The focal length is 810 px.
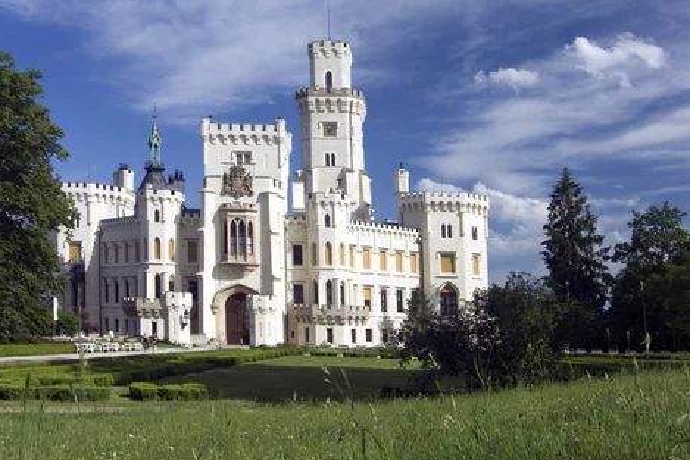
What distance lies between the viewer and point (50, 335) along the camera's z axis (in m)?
51.1

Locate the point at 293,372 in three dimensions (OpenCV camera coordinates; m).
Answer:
(-2.32, 6.44, 36.71)

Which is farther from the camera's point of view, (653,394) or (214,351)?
(214,351)

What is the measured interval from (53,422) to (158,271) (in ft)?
182

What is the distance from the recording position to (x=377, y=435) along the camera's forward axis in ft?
20.7

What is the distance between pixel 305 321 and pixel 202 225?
11.7 meters

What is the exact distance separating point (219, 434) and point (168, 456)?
515 mm

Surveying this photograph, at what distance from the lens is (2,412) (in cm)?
1812

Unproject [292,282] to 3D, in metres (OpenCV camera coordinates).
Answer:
(-4.58, 4.58, 70.20)

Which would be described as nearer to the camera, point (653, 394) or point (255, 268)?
point (653, 394)

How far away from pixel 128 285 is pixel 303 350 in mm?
22294

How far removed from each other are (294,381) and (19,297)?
66.3 feet

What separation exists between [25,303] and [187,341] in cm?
1972

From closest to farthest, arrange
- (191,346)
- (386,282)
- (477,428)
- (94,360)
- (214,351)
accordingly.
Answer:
(477,428) → (94,360) → (214,351) → (191,346) → (386,282)

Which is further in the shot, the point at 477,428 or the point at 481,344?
the point at 481,344

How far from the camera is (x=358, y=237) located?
74.3m

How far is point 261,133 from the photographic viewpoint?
2676 inches

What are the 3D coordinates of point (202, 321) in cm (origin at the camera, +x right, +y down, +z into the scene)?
(-1147, 733, 6534)

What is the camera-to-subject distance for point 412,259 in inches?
3127

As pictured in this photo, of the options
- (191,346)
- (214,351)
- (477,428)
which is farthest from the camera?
(191,346)

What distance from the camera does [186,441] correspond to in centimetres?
863

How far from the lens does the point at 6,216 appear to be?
45.6 metres

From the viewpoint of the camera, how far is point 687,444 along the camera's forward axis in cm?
511
